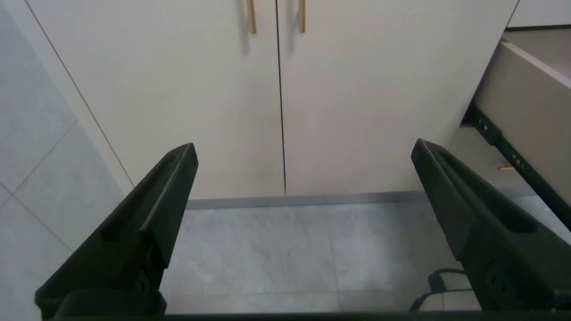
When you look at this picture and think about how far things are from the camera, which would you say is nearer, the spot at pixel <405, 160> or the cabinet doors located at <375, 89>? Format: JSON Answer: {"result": "cabinet doors located at <375, 89>"}
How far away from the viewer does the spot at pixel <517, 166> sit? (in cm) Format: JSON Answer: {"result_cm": 53.2}
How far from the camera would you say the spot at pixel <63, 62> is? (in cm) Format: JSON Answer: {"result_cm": 54.5}
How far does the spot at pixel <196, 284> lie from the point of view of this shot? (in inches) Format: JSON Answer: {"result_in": 30.2}
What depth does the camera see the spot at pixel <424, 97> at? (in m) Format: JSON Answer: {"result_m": 0.616}
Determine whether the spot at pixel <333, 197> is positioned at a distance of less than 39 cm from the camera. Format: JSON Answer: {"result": false}
